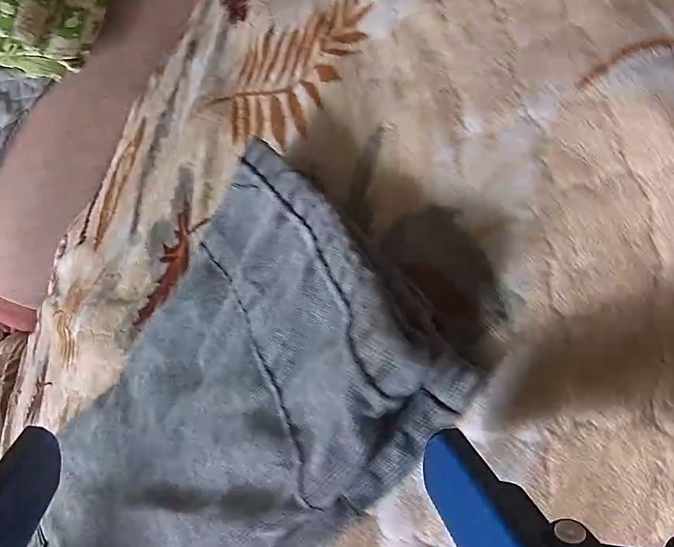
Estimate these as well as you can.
The depth of pixel [392, 84] is 21.0cm.
The depth of pixel [228, 435] is 19.4cm.
The depth of pixel [161, 83] is 53.8cm.
The depth of pixel [228, 338] is 22.3cm.
The depth of pixel [345, 401] is 13.5cm.
